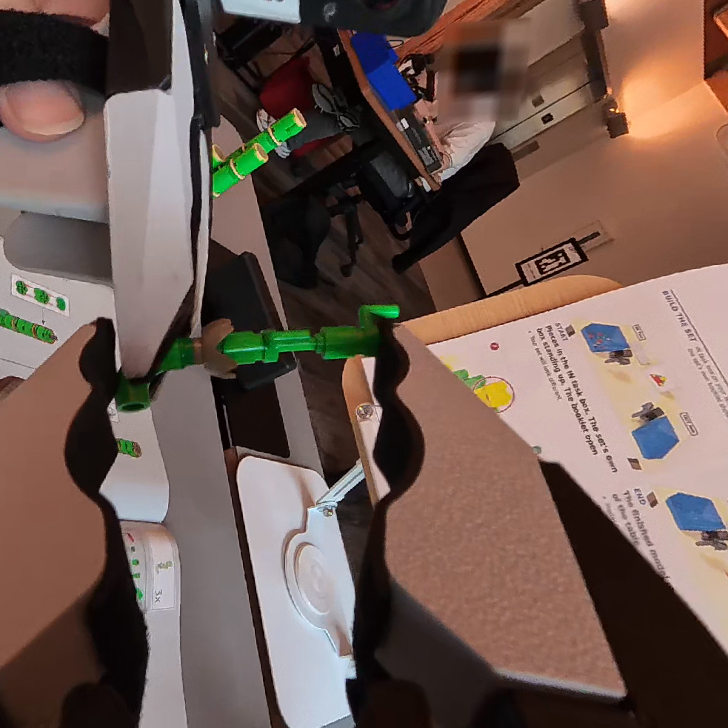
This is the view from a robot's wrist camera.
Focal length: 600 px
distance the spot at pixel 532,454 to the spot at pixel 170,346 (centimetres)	8.1
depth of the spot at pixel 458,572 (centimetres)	7.6
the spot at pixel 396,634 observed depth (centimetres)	7.2
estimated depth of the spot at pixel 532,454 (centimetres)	9.8
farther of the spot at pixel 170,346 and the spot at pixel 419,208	spot at pixel 419,208
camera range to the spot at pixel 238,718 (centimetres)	40.4
